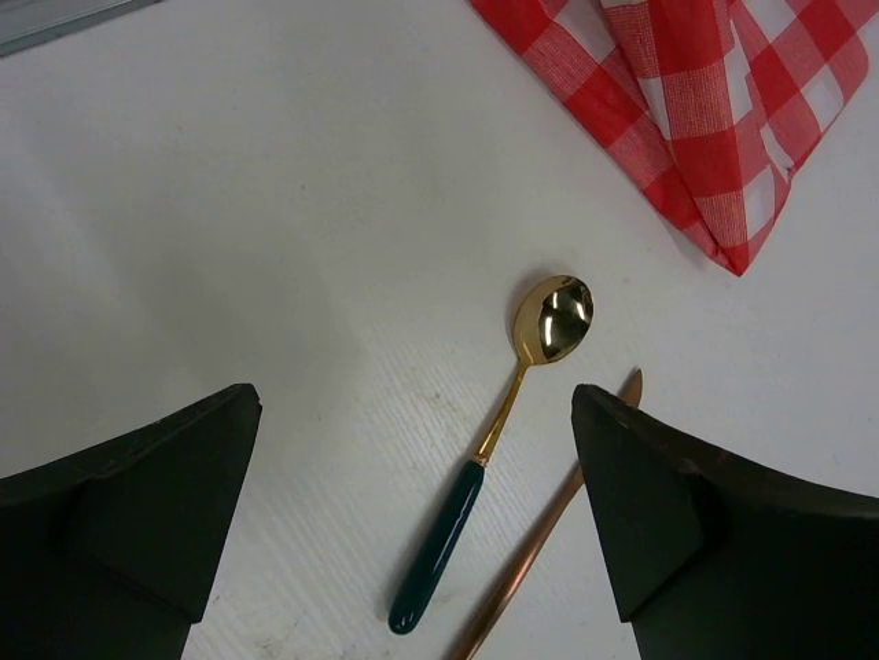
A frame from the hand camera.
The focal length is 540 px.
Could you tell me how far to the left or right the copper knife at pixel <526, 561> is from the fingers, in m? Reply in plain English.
Centering the tool tip on the copper knife at pixel <526, 561> calls for a sideways translation of 0.05 m to the right.
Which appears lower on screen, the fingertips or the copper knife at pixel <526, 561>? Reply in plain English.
In the photo, the copper knife at pixel <526, 561> appears lower than the fingertips.
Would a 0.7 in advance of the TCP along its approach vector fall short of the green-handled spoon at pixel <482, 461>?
Yes.
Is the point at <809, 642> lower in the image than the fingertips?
Yes.
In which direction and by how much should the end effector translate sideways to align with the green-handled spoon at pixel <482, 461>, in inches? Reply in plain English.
Compared with the fingertips, the green-handled spoon at pixel <482, 461> sits off to the side by 1 in to the right.
